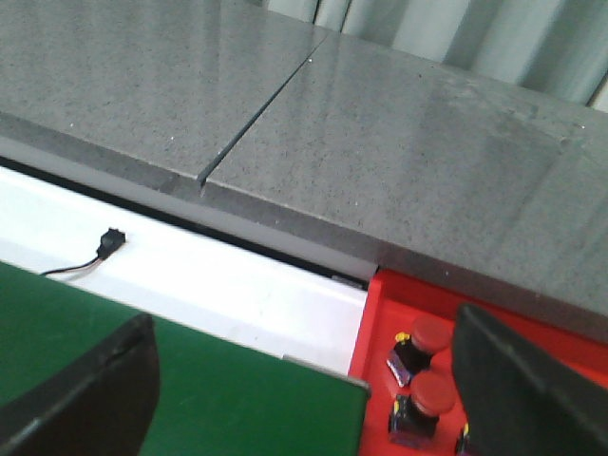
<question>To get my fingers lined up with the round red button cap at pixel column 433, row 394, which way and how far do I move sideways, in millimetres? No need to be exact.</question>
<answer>106 right</answer>
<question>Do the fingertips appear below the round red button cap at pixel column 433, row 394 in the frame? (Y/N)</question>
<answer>N</answer>
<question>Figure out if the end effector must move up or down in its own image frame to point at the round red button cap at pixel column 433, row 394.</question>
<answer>down</answer>
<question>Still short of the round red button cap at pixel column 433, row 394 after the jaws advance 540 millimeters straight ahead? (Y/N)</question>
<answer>N</answer>
